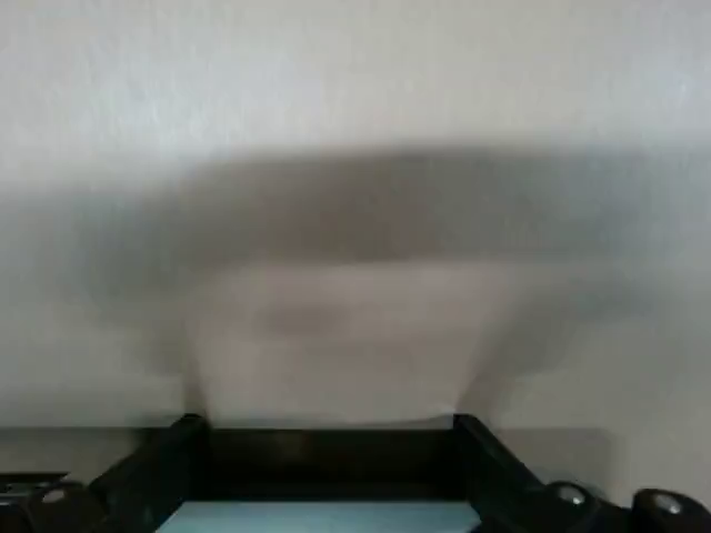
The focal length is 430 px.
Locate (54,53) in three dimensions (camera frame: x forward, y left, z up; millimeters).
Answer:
(113, 80, 58)

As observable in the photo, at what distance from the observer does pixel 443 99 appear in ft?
0.38

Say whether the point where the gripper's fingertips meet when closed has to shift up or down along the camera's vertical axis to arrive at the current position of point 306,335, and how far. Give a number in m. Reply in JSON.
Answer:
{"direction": "up", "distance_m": 0.032}

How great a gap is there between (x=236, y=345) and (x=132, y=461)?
0.130ft

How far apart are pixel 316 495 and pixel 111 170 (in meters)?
0.11

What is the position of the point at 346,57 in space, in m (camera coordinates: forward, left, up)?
(0.113, 0.003, 0.057)

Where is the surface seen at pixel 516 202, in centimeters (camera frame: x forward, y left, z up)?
(12.1, -4.5, 2.0)

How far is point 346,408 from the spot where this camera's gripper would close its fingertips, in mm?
23

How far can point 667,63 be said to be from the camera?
0.11 meters

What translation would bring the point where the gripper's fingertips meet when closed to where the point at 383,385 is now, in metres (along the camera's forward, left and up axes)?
(-0.022, -0.016, 0.016)

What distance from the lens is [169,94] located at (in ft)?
0.38

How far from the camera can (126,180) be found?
0.12 metres

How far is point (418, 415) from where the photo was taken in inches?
5.35

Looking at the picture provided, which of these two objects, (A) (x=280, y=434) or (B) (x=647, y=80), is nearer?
(B) (x=647, y=80)

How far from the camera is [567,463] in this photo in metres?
0.14

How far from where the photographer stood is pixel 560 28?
112 millimetres

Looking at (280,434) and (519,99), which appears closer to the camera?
(519,99)

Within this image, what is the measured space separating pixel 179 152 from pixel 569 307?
120mm

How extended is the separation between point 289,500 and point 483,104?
0.426 ft

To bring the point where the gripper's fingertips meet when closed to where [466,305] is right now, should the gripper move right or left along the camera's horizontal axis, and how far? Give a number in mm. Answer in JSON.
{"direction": "right", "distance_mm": 40}

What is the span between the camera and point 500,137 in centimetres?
11.7

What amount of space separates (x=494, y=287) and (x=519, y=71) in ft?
0.19

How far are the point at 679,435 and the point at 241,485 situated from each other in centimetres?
14.2

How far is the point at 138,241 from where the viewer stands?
12.3 cm
